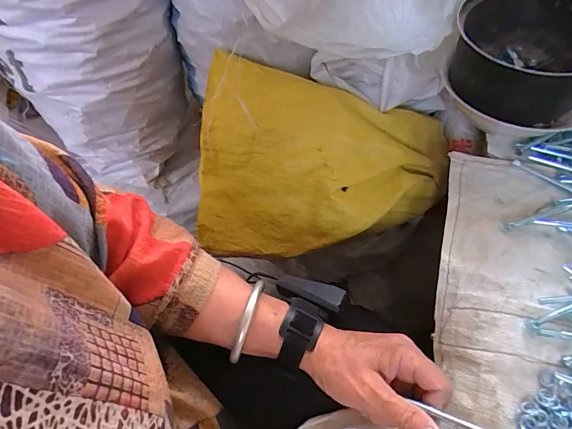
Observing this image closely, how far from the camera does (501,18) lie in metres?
0.493

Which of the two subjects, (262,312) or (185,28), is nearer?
(262,312)

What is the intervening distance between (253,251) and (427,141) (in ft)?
1.110

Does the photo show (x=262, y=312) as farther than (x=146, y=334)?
Yes

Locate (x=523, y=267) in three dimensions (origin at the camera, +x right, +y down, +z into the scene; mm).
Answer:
(248, 55, 369)

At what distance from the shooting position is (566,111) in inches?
17.49

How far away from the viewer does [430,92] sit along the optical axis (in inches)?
22.81

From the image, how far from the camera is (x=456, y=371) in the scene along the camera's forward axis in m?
0.337

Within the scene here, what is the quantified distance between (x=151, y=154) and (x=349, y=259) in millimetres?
404

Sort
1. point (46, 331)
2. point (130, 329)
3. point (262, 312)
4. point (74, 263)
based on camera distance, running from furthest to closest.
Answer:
point (262, 312)
point (130, 329)
point (74, 263)
point (46, 331)

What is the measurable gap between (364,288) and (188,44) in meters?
0.548

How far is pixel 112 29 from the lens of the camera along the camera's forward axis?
0.483 meters

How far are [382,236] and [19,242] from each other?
1.675ft

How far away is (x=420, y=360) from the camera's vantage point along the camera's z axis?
293 millimetres

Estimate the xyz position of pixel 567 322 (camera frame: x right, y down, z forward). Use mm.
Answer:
(270, 104, 339)

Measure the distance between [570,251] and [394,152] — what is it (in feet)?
0.779

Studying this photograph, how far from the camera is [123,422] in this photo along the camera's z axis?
8.47 inches

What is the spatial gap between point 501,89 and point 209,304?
0.400 meters

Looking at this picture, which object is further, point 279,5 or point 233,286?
point 279,5

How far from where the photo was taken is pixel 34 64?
19.63 inches

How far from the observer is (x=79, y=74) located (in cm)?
50.7

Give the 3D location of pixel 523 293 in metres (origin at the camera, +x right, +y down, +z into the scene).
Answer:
(0.238, 0.080, 0.355)

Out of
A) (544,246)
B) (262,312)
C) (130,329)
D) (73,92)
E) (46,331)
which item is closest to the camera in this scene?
(46,331)
